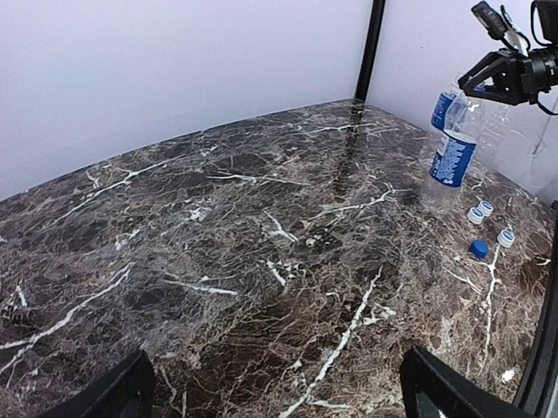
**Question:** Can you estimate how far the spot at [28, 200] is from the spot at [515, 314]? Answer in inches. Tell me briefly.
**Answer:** Around 30.5 inches, point to point.

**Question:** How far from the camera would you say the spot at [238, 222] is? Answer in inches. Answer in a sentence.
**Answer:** I'd say 15.9 inches.

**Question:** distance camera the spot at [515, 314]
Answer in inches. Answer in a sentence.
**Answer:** The spot at [515, 314] sits about 11.8 inches away.

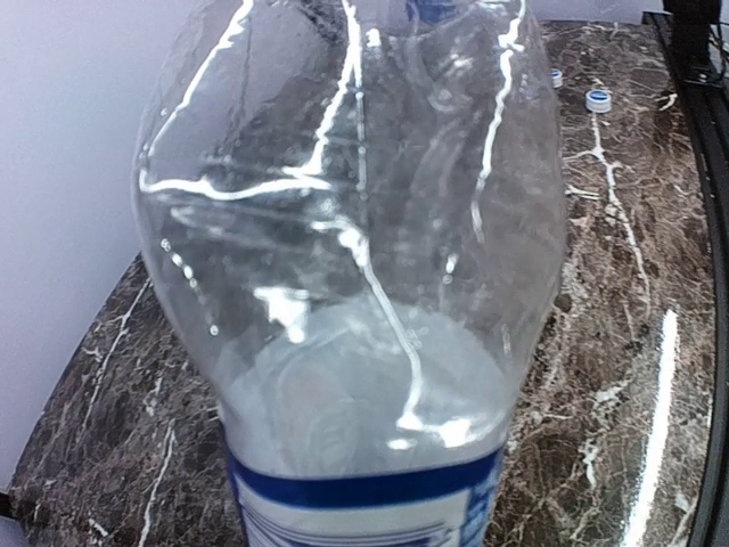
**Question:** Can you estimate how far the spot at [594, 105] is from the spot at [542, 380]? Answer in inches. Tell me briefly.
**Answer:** Around 13.2 inches, point to point.

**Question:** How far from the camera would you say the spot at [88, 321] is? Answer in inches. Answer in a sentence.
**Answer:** I'd say 20.2 inches.

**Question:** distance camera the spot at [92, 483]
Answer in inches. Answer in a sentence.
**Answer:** The spot at [92, 483] sits about 12.6 inches away.

